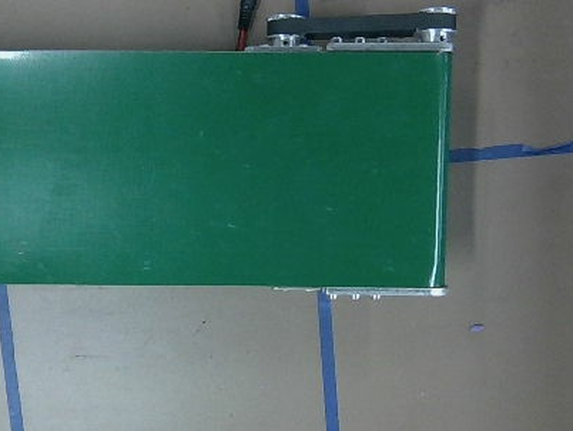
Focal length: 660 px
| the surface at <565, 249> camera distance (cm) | 50 |
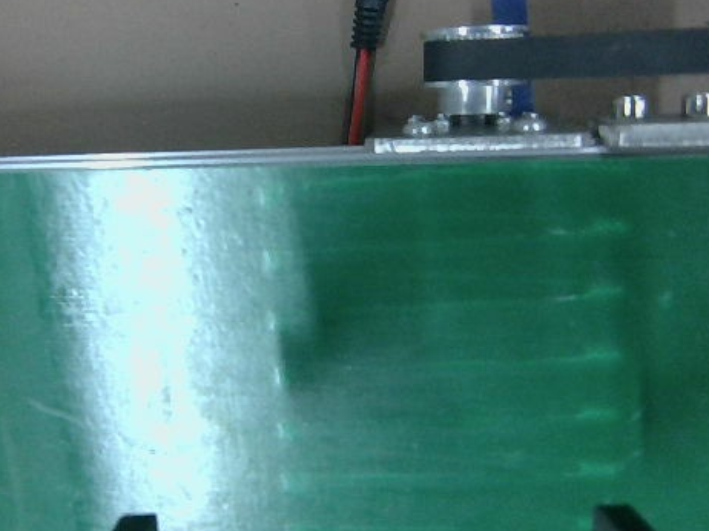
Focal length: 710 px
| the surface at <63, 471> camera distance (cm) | 19 |
